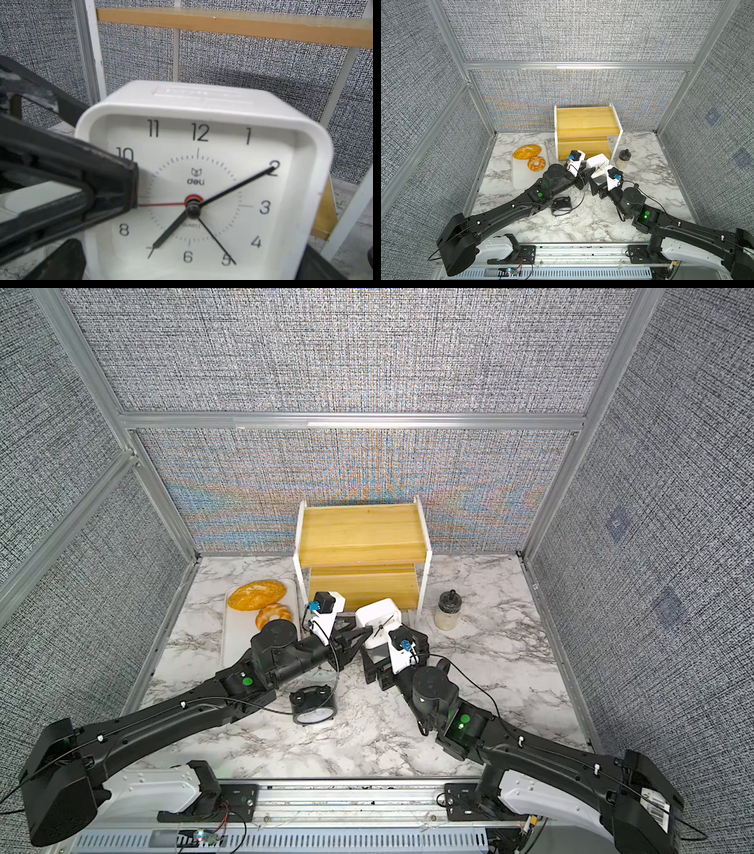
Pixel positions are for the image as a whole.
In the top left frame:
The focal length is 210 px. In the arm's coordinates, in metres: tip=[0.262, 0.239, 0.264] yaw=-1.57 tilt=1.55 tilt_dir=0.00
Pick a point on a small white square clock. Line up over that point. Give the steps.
Small white square clock: pixel (199, 196)
Where the gripper would land: (184, 252)
Error right in the image ~ 0.005 m
Error up in the image ~ 0.002 m
Image right, in the arm's axes = (cos(yaw), sin(yaw)) = (cos(-1.57), sin(-1.57)) = (0.001, -1.000)
Image up, in the arm's axes = (-sin(yaw), cos(yaw)) = (1.000, 0.001)
Move = error right * image right + error up * image up = 0.005 * (0.001, -1.000) + 0.002 * (1.000, 0.001) = (0.002, -0.005) m
Target = tip + move = (0.262, 0.239) + (0.002, -0.005) = (0.264, 0.234) m
Distance to move = sqrt(0.002**2 + (-0.005)**2) = 0.005 m
Lined up already (within 0.02 m)? 0.005 < 0.02, so yes
